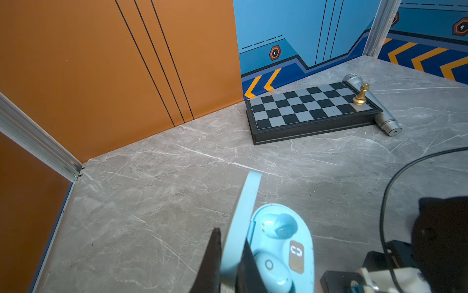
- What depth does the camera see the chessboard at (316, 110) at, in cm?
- Its depth is about 43.9 cm.
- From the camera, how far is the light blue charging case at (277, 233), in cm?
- 10.8 cm or so.
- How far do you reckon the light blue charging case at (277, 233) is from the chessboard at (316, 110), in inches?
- approx 16.2 in
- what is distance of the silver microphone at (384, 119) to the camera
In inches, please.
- 15.4 in from the camera.
